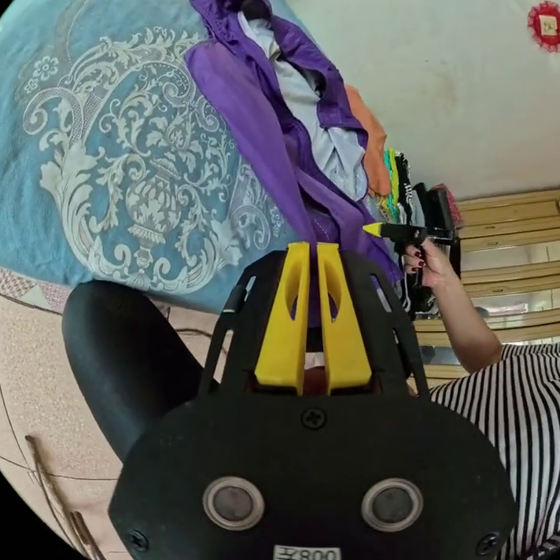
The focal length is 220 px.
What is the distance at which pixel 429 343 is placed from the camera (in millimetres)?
1442

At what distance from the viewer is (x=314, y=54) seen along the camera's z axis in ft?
1.198

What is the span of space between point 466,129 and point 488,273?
1.136m

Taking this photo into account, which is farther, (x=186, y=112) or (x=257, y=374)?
(x=186, y=112)

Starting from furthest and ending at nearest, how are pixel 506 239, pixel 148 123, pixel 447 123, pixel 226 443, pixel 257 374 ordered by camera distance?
pixel 506 239 → pixel 447 123 → pixel 148 123 → pixel 257 374 → pixel 226 443

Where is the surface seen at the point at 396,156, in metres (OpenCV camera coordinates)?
(0.574, -0.613, 0.888)

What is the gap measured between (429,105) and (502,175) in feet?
3.304

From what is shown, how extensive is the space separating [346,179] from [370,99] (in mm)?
671

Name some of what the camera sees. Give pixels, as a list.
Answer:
- striped shirt [554,418]
- blue patterned bedspread [90,127]

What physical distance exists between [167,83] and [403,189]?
98.6cm

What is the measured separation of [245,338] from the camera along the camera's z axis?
0.079 m

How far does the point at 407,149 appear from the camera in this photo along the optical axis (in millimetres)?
1037

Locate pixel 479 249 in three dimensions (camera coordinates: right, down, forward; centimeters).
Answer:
(156.3, -19.7, 127.0)

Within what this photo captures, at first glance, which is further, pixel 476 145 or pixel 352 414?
pixel 476 145

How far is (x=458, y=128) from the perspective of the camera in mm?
773

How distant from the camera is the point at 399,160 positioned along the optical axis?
2.893 feet

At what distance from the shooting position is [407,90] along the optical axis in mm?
670

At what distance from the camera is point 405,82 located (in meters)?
0.633
